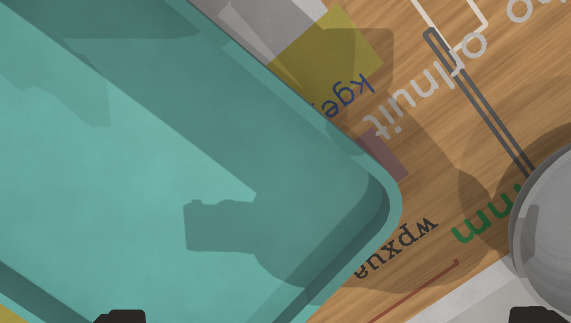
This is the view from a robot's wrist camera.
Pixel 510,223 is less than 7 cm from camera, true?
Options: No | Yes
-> No
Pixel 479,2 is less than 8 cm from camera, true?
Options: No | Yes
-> No
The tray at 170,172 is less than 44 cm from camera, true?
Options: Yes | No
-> Yes
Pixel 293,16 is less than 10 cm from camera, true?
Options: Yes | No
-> No
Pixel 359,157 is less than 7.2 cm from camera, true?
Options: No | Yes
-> No
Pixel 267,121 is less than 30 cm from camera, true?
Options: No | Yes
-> Yes
